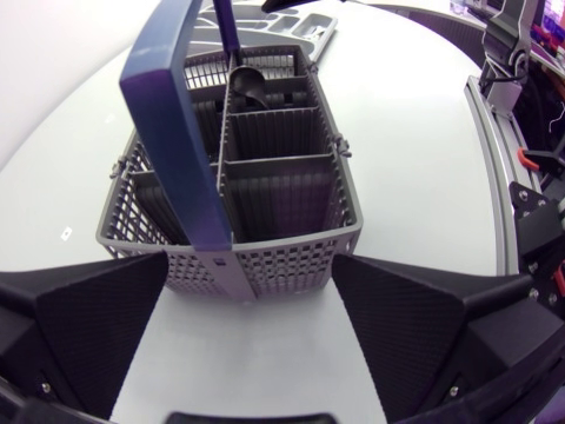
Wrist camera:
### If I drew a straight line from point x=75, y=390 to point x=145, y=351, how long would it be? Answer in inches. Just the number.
7.6

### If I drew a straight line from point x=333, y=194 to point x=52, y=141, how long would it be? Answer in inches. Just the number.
21.0

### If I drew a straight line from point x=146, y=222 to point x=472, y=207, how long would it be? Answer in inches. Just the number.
13.8

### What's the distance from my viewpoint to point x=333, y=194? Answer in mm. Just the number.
173

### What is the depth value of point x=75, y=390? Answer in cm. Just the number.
4.0

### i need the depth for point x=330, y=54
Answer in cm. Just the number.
45.8

